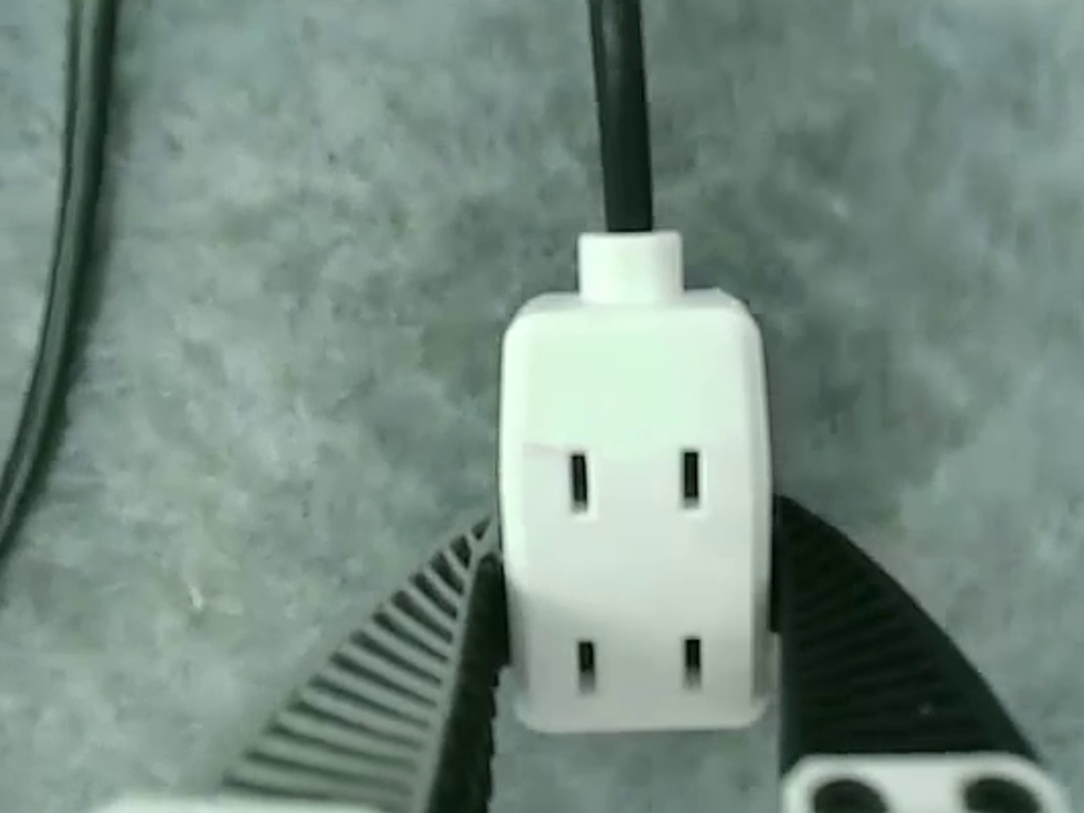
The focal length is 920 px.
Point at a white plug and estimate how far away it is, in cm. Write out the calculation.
Position in the image: (636, 418)
Edge pixels: (629, 235), (641, 728)
Size in the image = sqrt((641 - 629)^2 + (728 - 235)^2) = 493 px
Physical size: about 5.0 cm
Distance from the camera = focal length * physical size / size in the image = 920 * 5.0 / 493 = 9.3 cm
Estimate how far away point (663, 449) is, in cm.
9.1
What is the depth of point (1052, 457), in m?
0.113
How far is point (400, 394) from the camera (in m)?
0.105
